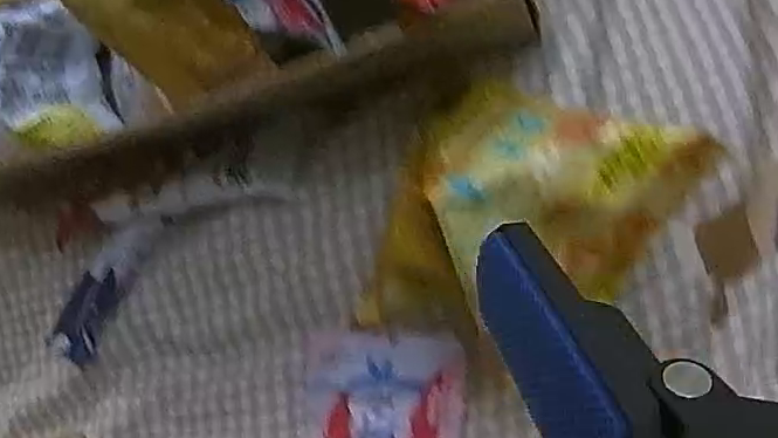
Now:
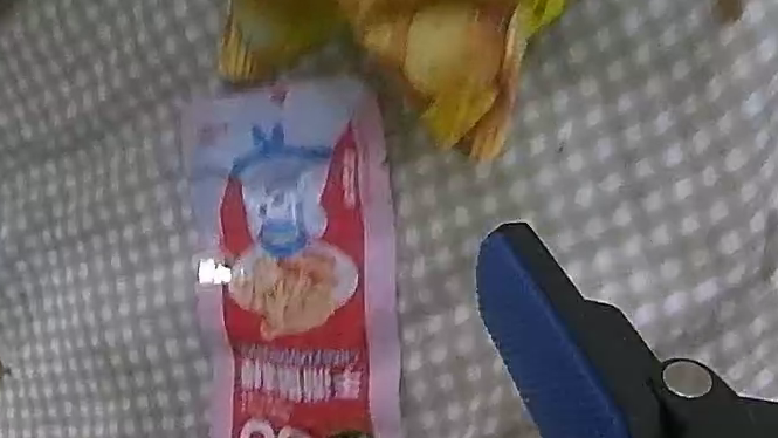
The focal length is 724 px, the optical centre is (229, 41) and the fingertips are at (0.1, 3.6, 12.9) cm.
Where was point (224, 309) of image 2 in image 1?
out of view
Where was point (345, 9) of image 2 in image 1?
[468, 299]
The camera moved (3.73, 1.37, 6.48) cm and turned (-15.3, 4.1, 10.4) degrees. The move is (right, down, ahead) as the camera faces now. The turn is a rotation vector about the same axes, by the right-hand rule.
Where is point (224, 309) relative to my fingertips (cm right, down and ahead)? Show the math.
In image 1: out of view, so can't triangulate
Depth ≈ 18.5 cm
Right of the camera ≈ -0.1 cm
Down from the camera ≈ 7.2 cm
From the fingertips = (right, down, depth) - fingertips = (-0.1, 7.2, 18.5) - (0.1, 3.6, 12.9) = (-0.2, 3.6, 5.6) cm
Is that point where the fingertips would close? no
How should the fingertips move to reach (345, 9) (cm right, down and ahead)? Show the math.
In image 1: (468, 299)
Lens distortion: too large to triangulate
Depth ≈ 12.6 cm
Right of the camera = (x - centre x) × depth / focal length = (345 - 229) × 12.6 / 724 = 2.0 cm
Down from the camera = (y - centre y) × depth / focal length = (9 - 41) × 12.6 / 724 = -0.6 cm
From the fingertips = (right, down, depth) - fingertips = (2.0, -0.6, 12.6) - (0.1, 3.6, 12.9) = (1.9, -4.2, -0.3) cm
Is that point where the fingertips would close? no
